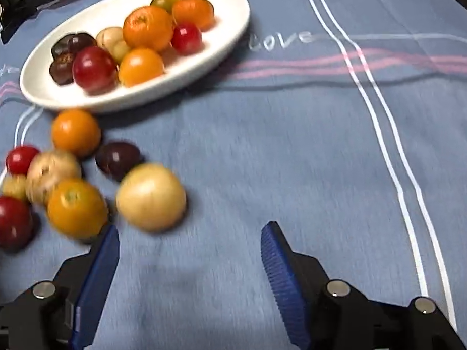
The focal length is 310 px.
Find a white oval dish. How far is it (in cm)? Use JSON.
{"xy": [231, 4], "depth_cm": 31.0}
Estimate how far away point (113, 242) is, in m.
0.112
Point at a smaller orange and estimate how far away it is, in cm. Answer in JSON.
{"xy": [74, 129], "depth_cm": 21.8}
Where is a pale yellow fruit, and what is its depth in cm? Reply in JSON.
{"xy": [152, 200], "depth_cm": 15.9}
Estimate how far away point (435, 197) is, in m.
0.143
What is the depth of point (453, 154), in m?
0.155
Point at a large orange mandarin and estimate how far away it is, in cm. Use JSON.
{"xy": [150, 24], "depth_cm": 24.8}
